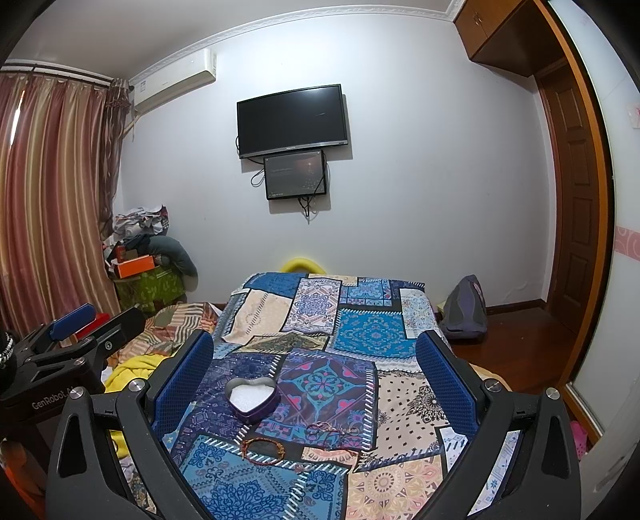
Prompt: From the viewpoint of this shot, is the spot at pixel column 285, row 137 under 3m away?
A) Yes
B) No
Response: A)

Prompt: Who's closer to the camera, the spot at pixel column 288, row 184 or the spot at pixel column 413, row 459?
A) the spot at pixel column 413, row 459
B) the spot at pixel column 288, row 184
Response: A)

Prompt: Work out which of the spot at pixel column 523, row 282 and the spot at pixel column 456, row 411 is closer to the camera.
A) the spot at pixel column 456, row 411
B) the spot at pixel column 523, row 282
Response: A)

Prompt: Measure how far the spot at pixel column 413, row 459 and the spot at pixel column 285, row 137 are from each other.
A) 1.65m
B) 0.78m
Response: A)

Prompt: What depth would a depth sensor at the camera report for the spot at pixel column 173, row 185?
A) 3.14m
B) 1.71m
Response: B)

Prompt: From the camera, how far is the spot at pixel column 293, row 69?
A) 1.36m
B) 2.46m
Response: A)

